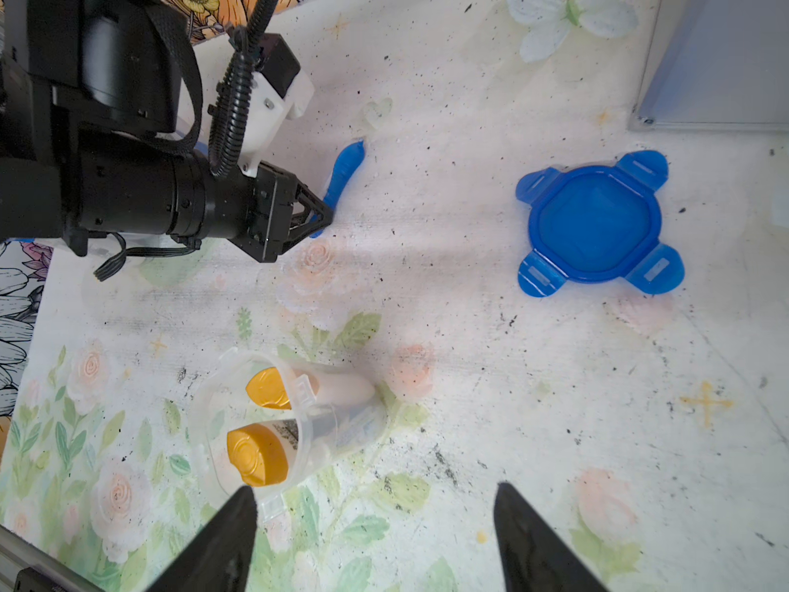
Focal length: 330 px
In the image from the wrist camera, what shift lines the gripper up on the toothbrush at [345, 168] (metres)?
Roughly 0.032 metres left and 0.054 metres up.
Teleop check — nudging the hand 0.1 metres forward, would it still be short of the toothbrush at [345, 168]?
Yes.
